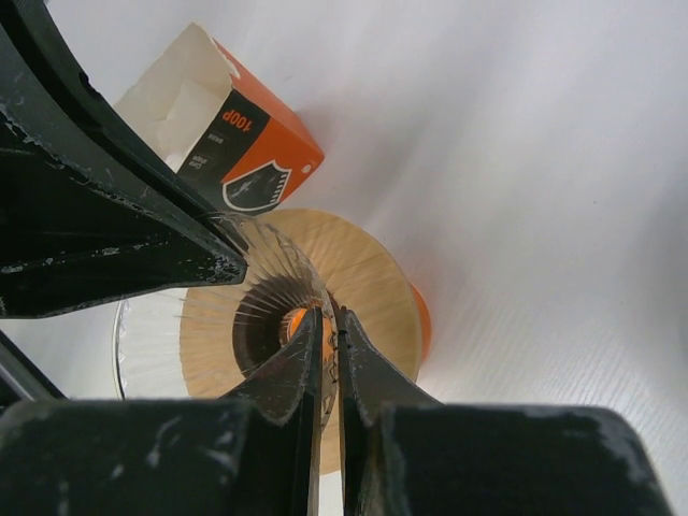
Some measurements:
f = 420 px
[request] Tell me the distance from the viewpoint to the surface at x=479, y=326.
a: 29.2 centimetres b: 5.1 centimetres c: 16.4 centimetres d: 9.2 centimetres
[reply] a
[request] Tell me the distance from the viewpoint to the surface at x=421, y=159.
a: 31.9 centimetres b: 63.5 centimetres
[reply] a
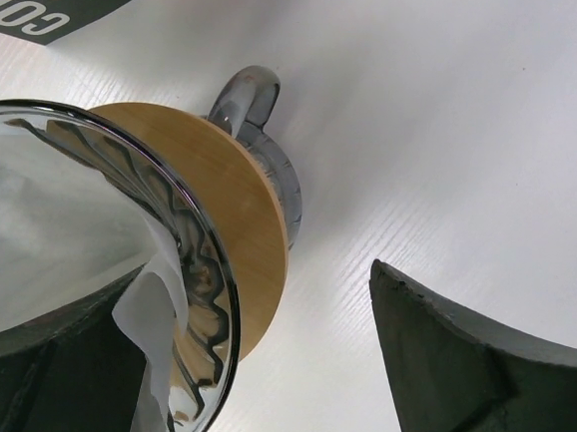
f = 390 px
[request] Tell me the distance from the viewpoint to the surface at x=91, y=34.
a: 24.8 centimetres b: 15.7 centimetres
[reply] a
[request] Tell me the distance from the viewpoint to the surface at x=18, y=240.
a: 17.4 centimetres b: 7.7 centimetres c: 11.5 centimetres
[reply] c
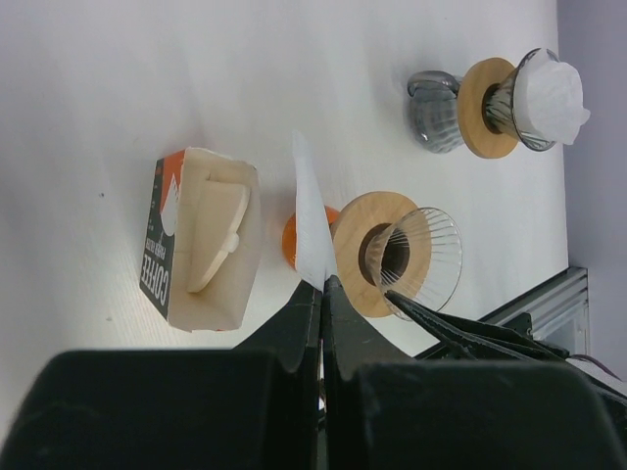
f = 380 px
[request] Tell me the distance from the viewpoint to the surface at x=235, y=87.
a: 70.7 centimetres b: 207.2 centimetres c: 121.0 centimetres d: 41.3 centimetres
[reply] d
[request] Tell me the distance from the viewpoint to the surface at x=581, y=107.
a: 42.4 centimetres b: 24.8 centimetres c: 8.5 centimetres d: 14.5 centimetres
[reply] a
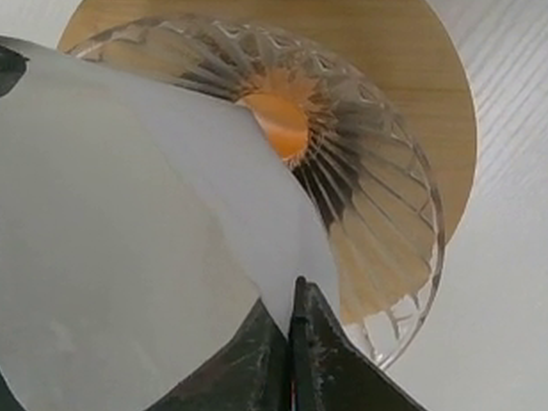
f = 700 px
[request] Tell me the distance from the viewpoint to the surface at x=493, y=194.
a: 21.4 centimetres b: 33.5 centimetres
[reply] b
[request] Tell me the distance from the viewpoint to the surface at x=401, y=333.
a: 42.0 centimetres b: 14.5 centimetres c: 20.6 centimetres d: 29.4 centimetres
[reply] c
